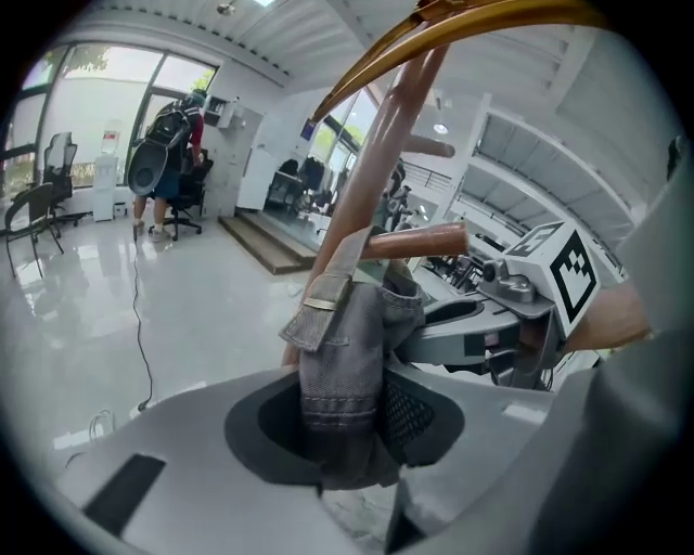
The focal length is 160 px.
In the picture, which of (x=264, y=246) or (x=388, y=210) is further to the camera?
(x=388, y=210)

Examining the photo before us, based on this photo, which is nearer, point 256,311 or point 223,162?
point 256,311

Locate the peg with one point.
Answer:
[423, 240]

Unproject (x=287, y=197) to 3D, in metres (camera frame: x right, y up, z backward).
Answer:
(-1.344, 1.878, -3.410)

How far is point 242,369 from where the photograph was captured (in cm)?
69.1

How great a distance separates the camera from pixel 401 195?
216.8 centimetres

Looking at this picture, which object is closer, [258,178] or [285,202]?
[258,178]

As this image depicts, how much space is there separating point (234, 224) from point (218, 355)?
210.3 cm

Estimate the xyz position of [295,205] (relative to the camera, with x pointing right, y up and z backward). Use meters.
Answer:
(-1.238, 1.802, -3.677)

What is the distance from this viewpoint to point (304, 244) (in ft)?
7.316

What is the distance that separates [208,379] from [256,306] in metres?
0.628

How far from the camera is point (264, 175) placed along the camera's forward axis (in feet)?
7.912

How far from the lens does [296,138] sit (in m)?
2.715

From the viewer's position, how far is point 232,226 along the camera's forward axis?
79.61 inches

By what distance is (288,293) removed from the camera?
1422 mm

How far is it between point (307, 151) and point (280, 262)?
10.405ft

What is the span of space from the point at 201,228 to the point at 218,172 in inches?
37.83

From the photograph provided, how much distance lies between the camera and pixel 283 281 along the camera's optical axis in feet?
5.100
